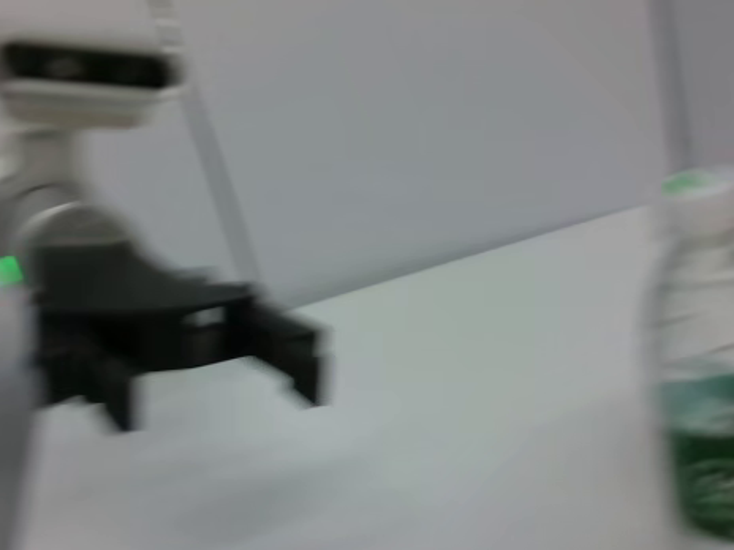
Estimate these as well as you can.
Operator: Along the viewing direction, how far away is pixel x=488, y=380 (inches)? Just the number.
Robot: 25.1
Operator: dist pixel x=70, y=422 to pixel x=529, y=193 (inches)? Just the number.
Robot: 17.2
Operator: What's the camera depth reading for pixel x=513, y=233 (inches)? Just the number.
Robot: 34.4
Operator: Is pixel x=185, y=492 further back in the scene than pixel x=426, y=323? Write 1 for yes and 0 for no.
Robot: 0
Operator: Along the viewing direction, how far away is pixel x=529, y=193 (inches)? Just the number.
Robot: 33.9
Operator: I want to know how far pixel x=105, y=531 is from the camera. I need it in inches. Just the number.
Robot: 22.4
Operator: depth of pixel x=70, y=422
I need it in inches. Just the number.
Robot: 28.4
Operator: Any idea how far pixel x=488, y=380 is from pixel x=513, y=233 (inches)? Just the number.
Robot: 10.4
